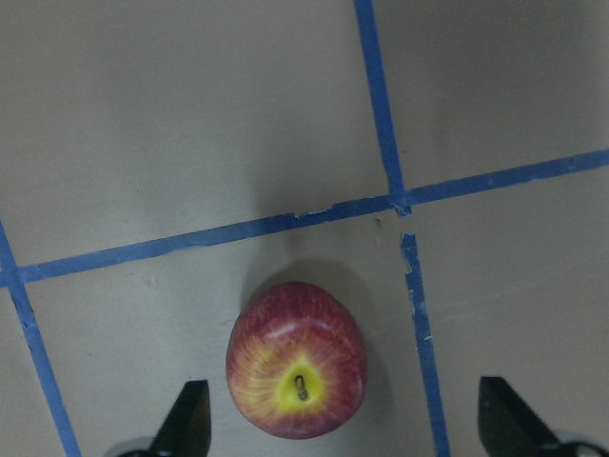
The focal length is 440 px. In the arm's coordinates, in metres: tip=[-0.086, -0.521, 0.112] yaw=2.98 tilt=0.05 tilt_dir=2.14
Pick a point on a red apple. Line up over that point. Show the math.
Red apple: pixel (297, 375)
Spot straight below the gripper: (330, 335)
Error right in the image ≈ -0.017 m
Error up in the image ≈ -0.021 m
Image right, in the arm's axes = (cos(yaw), sin(yaw)) = (cos(2.98), sin(2.98)) = (-0.987, 0.161)
Image up, in the arm's axes = (-sin(yaw), cos(yaw)) = (-0.161, -0.987)
Move = error right × image right + error up × image up = -0.017 × (-0.987, 0.161) + (-0.021) × (-0.161, -0.987) = (0.020, 0.018) m
Target = tip + move = (-0.086, -0.521) + (0.020, 0.018) = (-0.066, -0.503) m
Length of the move = √(0.020² + 0.018²) = 0.027 m
Lined up already (within 0.02 m)? 0.027 ≥ 0.02, so no
